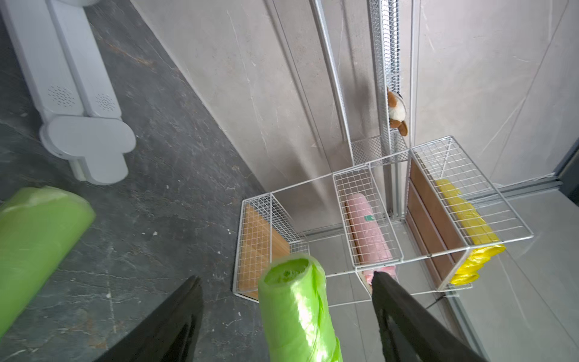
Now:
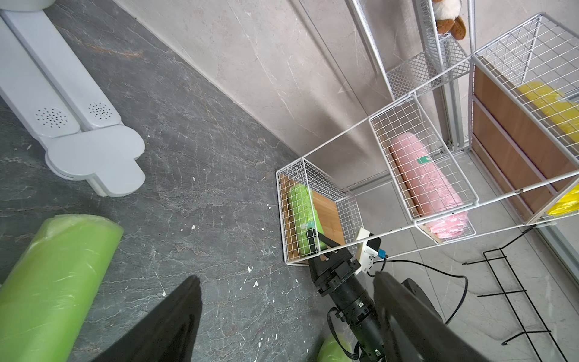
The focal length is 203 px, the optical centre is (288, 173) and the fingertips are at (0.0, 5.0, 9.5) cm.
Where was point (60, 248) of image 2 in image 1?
[37, 218]
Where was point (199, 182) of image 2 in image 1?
[172, 191]
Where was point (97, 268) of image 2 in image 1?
[63, 248]
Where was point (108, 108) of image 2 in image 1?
[113, 102]
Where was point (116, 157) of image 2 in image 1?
[107, 147]
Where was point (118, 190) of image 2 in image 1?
[100, 178]
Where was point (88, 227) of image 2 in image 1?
[69, 204]
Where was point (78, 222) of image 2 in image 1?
[62, 198]
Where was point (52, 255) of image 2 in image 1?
[27, 223]
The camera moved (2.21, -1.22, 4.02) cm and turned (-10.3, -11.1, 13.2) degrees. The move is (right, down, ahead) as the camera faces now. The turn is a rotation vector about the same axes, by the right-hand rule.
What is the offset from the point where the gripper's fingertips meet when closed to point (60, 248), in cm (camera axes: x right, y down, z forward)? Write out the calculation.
Match in image 1: (37, 218)
Lens distortion: small
Corrected for the turn = (37, 218) rotated by (10.3, 11.1, -13.2) degrees = (134, 217)
Parallax in x = 134 - 60 = 74 px
Pixels from centre = 134 - 288 = -154 px
Depth = (focal length * move right - pixels from centre * move ahead) / parallax = (203 * 2.21 - (-154) * 4.02) / 74 = (448.63 - (-619.08)) / 74 = 1067.71 / 74 = 14.4 cm
Right of the camera ≈ -16.3 cm
Down from the camera ≈ 5.1 cm
From the fingertips = (right, down, depth) - fingertips = (-16.3, 5.1, 14.4) - (0.0, 5.0, 9.5) = (-16.3, 0.1, 4.9) cm
Is that point where the fingertips would close? no
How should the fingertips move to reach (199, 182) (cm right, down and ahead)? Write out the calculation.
Match in image 1: (172, 191)
Lens distortion: small
Corrected for the turn = (172, 191) rotated by (10.3, 11.1, -13.2) degrees = (222, 174)
Parallax in x = 222 - 199 = 23 px
Pixels from centre = 222 - 288 = -66 px
Depth = (focal length * move right - pixels from centre * move ahead) / parallax = (203 * 2.21 - (-66) * 4.02) / 23 = (448.63 - (-265.32)) / 23 = 713.95 / 23 = 31.0 cm
Right of the camera ≈ -13.7 cm
Down from the camera ≈ 1.2 cm
From the fingertips = (right, down, depth) - fingertips = (-13.7, 1.2, 31.0) - (0.0, 5.0, 9.5) = (-13.7, -3.8, 21.5) cm
Is that point where the fingertips would close? no
